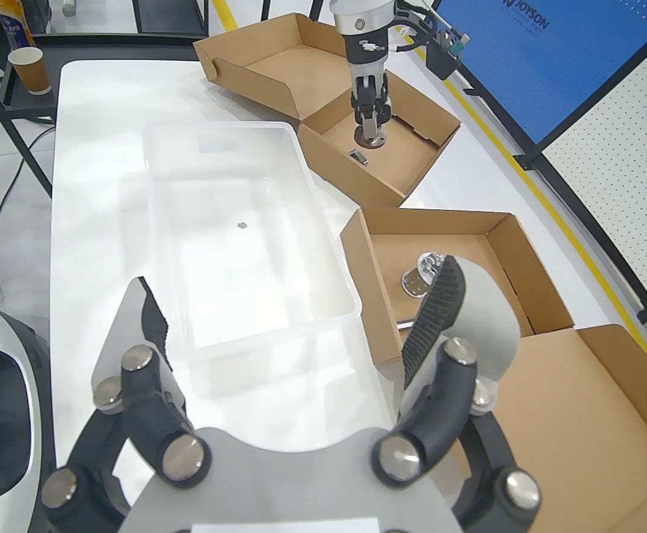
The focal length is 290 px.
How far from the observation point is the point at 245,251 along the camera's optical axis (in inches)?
15.25

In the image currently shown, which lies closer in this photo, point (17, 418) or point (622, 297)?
point (17, 418)

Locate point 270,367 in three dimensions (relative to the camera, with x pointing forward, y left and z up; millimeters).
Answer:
(338, 61, -118)

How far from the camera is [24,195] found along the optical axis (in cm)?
86.9

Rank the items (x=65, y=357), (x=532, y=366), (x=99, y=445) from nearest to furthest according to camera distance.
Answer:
(x=99, y=445) < (x=65, y=357) < (x=532, y=366)

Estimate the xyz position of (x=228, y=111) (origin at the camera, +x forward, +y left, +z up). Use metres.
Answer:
(0.487, 0.173, 0.276)

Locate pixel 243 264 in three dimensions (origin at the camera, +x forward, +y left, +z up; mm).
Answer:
(379, 107, 0)

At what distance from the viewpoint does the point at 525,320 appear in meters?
0.492

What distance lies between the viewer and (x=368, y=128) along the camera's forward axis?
45.5 cm

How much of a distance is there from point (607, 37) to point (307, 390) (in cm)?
197.2

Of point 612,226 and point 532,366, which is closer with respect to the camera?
point 532,366

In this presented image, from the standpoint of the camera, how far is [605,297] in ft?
4.395

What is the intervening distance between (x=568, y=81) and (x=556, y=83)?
55 mm

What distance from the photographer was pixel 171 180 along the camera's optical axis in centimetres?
39.3

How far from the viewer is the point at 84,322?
0.293m

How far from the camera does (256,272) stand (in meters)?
0.381

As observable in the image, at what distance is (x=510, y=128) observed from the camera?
5.513 ft

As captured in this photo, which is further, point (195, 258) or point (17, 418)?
point (17, 418)

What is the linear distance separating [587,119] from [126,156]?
6.855 ft

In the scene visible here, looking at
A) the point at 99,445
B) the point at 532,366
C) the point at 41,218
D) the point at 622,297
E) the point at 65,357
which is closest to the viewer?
the point at 99,445

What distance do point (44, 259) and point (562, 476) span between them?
1.245 m

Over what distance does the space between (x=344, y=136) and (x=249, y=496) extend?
580 mm
